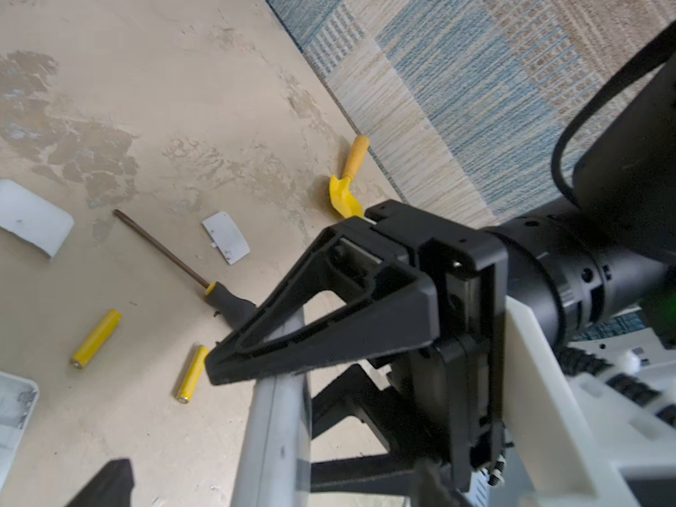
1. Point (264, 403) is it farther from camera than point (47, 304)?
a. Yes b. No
b
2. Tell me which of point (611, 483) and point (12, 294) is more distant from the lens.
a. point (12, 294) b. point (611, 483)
a
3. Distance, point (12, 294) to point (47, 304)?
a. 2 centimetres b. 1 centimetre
a
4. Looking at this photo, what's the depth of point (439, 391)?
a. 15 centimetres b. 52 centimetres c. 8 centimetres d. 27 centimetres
a
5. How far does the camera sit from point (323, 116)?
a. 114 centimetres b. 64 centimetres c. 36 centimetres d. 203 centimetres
b
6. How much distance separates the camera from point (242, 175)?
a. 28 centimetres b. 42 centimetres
b
